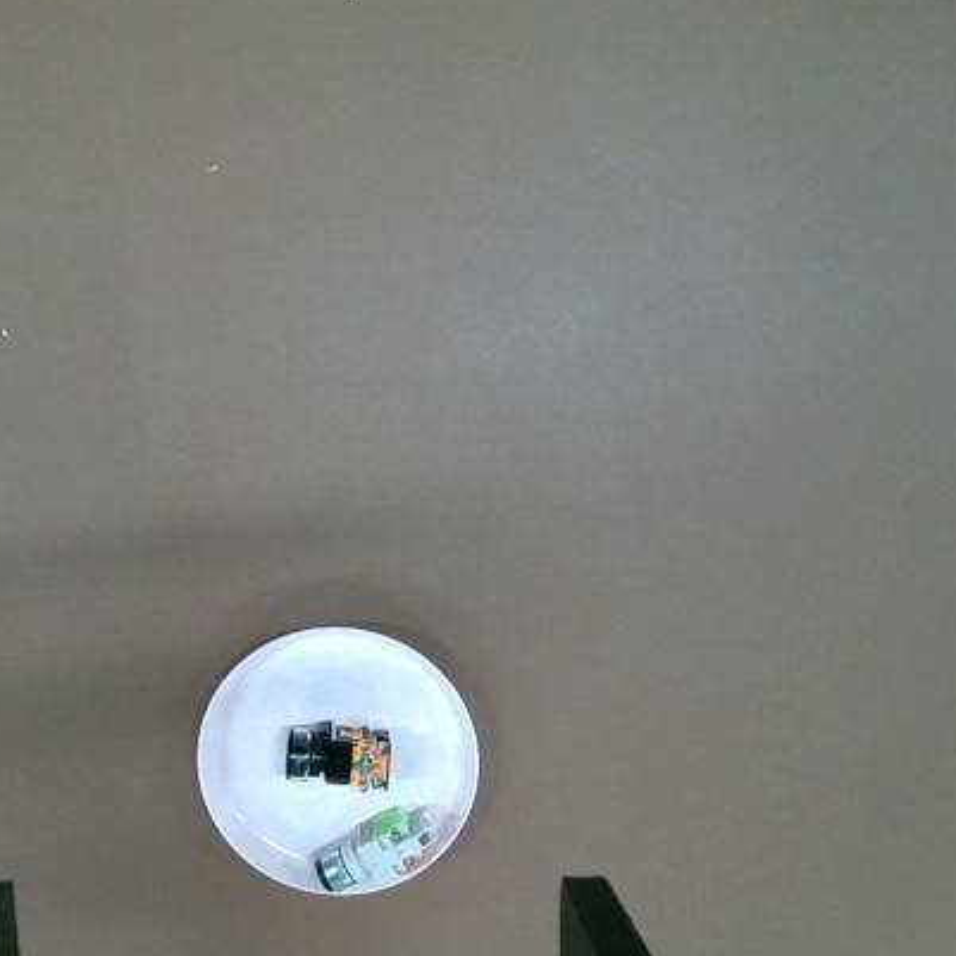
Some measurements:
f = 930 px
Input: The small green-and-silver component located at (x=375, y=849) from the pale pink plate located at (x=268, y=809), distance? (in inches)
Output: 3.1 inches
Input: The pale pink plate located at (x=268, y=809) width? (in inches)
Output: 7.2 inches
Input: From this photo, how wide is the small green-and-silver component located at (x=375, y=849)? (in inches)
Output: 1.7 inches
Input: Length of the small green-and-silver component located at (x=375, y=849)? (in inches)
Output: 3.4 inches
Input: Need depth of the orange switch located at (x=344, y=754) from the camera. (in inches)
Output: 23.2 inches
